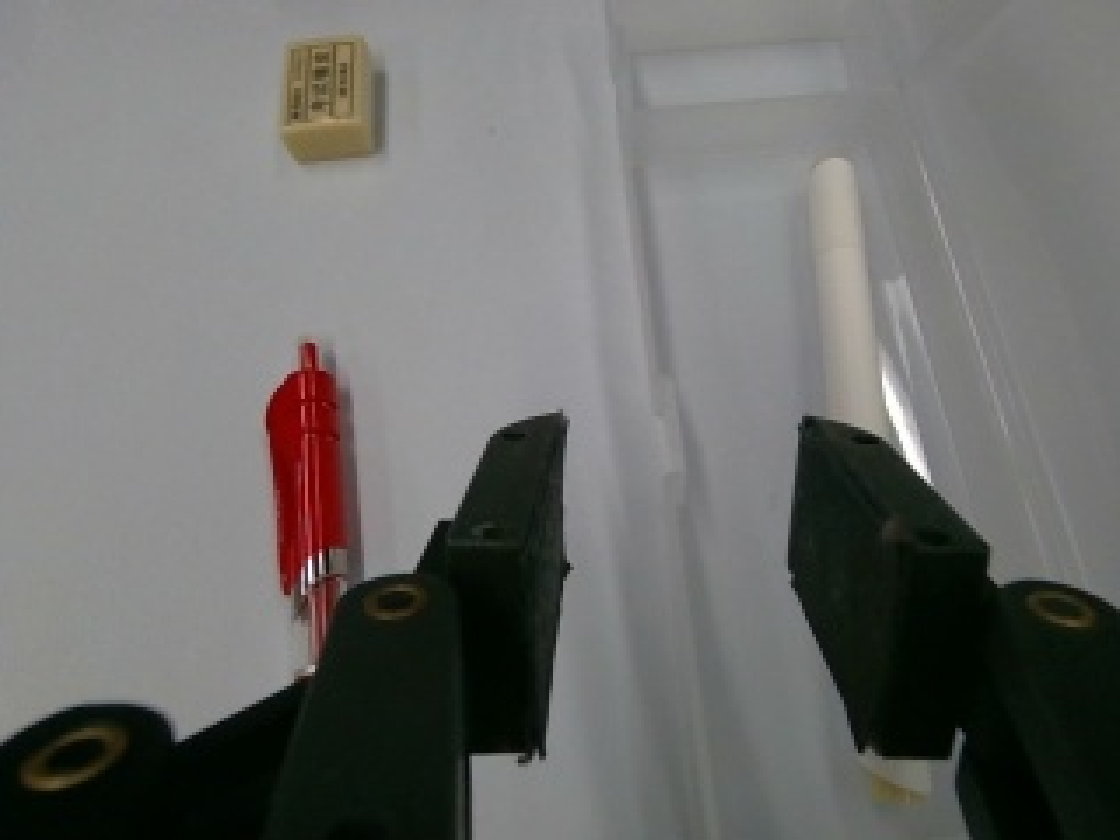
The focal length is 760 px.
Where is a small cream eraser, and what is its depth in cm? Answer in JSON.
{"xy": [330, 75], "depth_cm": 20.7}
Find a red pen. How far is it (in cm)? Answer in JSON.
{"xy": [302, 428], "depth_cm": 17.0}
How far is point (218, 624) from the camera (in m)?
0.164
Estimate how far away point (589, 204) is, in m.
0.203
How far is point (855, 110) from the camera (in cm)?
21.3
